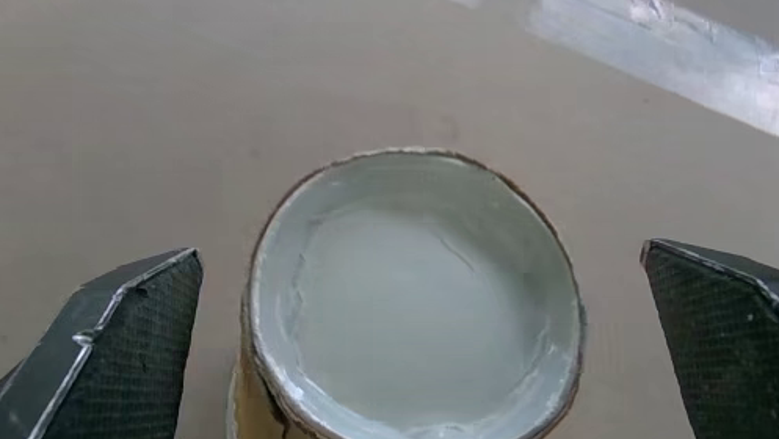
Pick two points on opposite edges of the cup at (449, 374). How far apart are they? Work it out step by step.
True span ≈ 4.8 cm
Edge pixels: (242, 341), (575, 394)
Span in the image = √((575 − 242)² + (394 − 341)²) = 337 px
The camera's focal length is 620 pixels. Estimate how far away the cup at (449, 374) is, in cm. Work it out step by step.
Distance = focal length × true span ÷ span in the image = 620 × 4.8 ÷ 337 = 8.8 cm
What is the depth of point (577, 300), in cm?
9.7
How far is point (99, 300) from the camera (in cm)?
7.4
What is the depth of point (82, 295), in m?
0.076
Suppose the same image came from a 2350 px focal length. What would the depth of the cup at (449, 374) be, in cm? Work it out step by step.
Distance = focal length × true span ÷ span in the image = 2350 × 4.8 ÷ 337 = 33.5 cm
